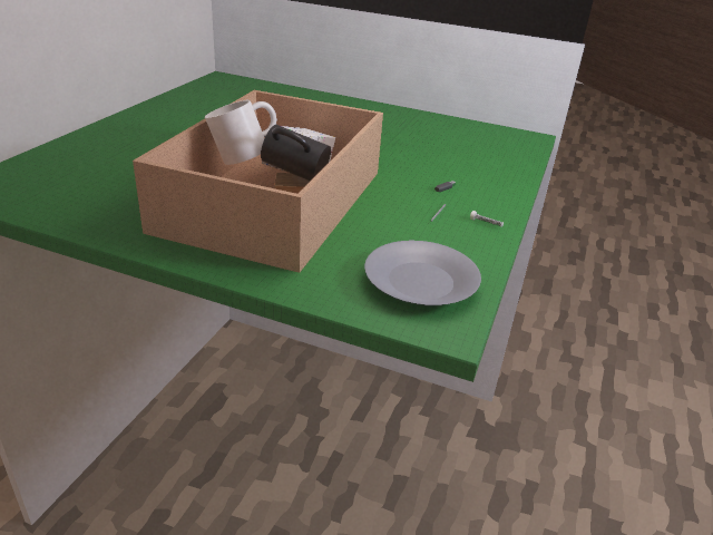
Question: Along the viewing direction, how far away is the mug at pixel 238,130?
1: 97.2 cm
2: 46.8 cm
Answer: 1

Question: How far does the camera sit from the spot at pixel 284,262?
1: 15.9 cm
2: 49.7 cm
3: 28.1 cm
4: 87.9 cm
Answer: 4

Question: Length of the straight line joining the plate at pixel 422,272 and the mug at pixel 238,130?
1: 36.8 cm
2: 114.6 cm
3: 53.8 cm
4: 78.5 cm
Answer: 1

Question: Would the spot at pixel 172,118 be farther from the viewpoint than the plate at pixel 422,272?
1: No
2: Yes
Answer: 2

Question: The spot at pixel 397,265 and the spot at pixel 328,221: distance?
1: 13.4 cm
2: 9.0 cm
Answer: 1

